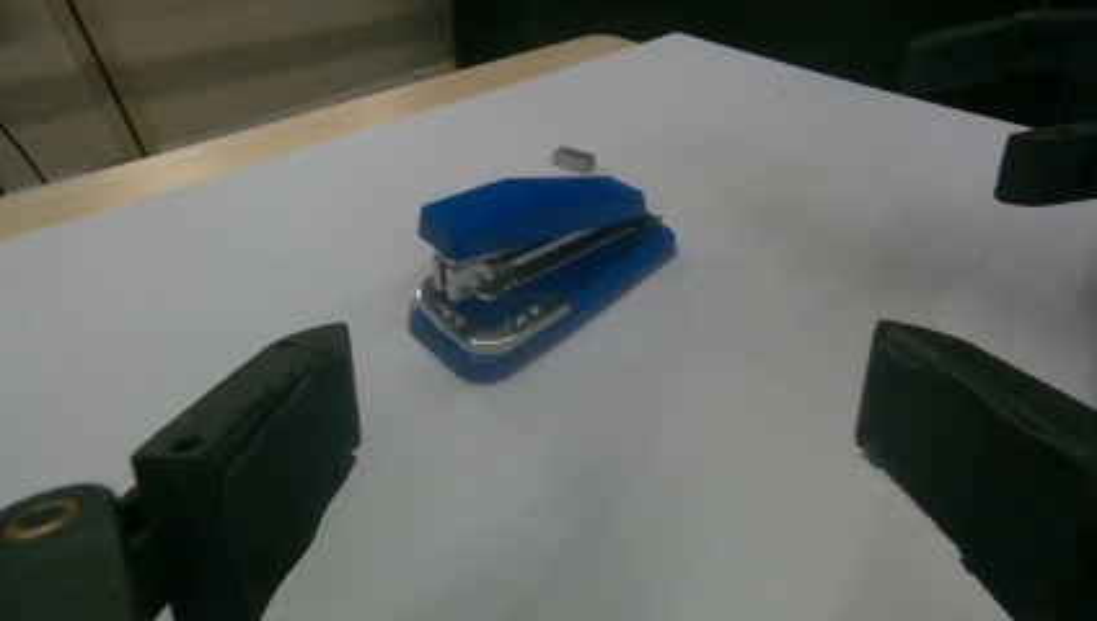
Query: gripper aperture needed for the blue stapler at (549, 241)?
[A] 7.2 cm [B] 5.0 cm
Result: [A] 7.2 cm
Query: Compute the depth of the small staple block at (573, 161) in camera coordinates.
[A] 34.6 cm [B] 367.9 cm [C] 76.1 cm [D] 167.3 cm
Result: [A] 34.6 cm
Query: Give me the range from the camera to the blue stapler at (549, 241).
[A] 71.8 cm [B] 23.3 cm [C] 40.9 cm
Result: [B] 23.3 cm
